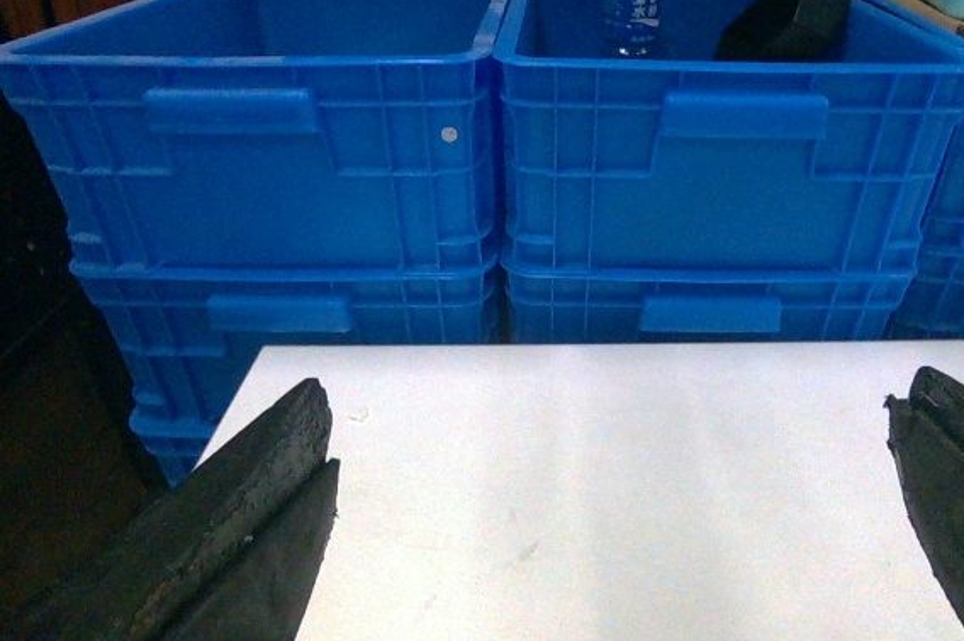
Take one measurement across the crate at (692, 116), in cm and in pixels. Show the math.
True size ≈ 29.3 cm
Endpoints: (506, 115), (959, 118)
Size in pixels = sqrt((959 - 506)^2 + (118 - 115)^2) = 453 px
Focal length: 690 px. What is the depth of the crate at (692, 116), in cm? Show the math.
Depth = focal length * true size / size in pixels = 690 * 29.3 / 453 = 44.6 cm
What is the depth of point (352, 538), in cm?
36.6
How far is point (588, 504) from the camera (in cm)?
38.6
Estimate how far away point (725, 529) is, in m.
0.372
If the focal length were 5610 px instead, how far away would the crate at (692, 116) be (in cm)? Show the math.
Depth = focal length * true size / size in pixels = 5610 * 29.3 / 453 = 362.9 cm
